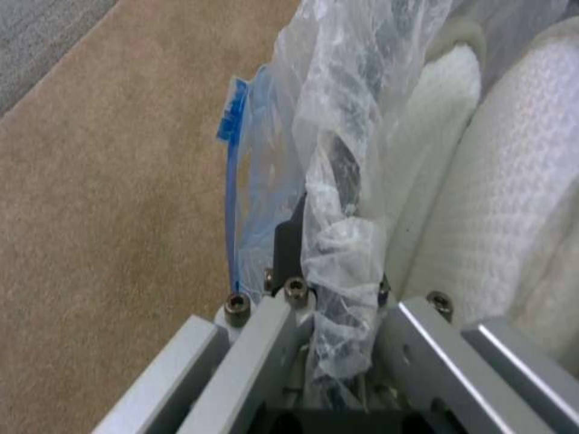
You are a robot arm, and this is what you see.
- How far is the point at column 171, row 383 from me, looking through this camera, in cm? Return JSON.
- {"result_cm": 6.9}
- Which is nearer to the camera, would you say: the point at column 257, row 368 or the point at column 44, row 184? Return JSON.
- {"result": "point at column 257, row 368"}
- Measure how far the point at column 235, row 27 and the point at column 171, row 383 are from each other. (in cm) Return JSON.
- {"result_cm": 42.9}
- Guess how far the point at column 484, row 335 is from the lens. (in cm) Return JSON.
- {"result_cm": 8.0}
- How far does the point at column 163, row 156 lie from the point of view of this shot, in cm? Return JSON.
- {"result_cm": 34.4}
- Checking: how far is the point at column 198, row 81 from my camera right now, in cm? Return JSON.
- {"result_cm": 38.3}
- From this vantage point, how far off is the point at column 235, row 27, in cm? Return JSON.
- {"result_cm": 42.3}
